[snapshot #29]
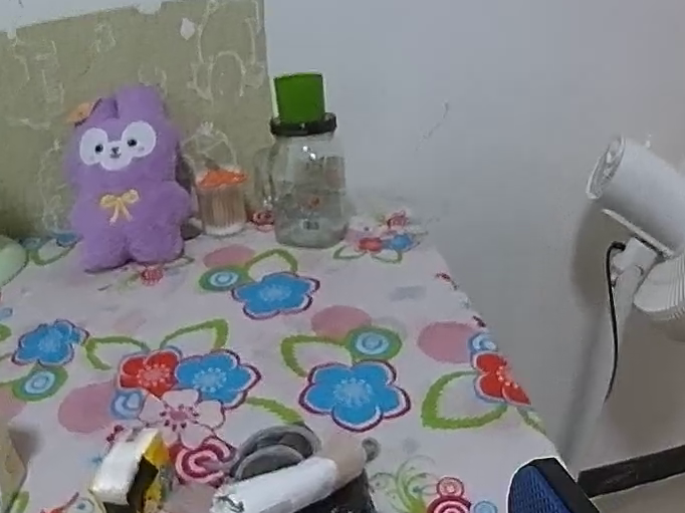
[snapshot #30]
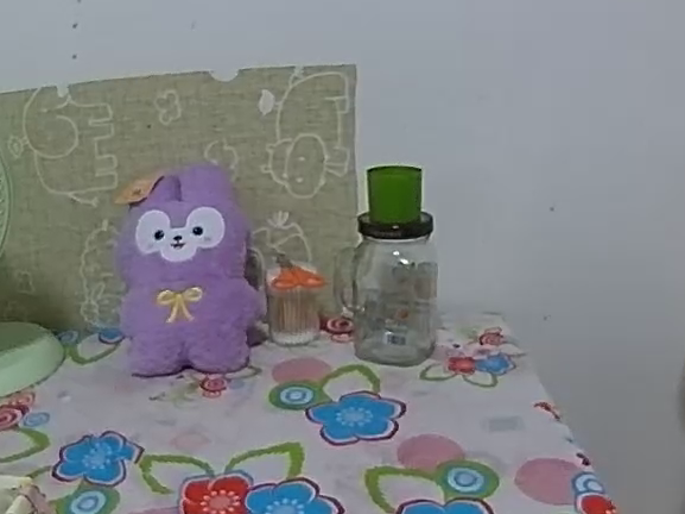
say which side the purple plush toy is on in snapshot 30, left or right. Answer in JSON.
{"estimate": "left"}

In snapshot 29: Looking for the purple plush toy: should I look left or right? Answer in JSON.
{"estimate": "left"}

